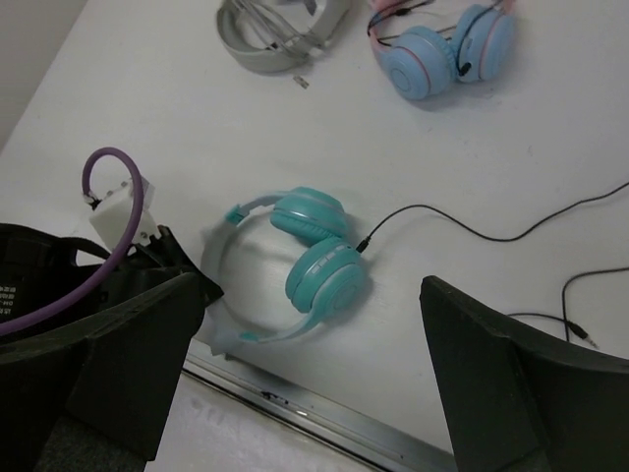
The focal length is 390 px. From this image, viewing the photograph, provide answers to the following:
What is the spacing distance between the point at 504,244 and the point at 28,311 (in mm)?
424

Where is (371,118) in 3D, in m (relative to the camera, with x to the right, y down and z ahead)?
(0.064, -0.151, 0.508)

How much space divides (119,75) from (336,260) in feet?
1.86

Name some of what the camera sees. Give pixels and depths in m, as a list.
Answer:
- headphones (314, 260): 0.382 m

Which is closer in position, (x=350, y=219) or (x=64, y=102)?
(x=350, y=219)

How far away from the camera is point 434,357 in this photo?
0.427 feet

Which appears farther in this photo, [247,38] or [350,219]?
[247,38]

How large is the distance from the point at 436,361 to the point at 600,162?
0.41 metres

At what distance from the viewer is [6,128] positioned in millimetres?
707

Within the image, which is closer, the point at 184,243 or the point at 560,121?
the point at 560,121

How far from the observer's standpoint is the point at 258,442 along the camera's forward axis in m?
0.42

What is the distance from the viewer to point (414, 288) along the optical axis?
1.410 feet

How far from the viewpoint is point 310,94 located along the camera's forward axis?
0.55 meters

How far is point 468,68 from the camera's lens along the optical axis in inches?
16.71

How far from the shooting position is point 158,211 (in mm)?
563

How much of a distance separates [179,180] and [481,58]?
42.9cm

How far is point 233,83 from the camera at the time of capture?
59.5cm

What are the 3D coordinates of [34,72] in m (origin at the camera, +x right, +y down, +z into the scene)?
(-0.548, -0.306, 0.725)
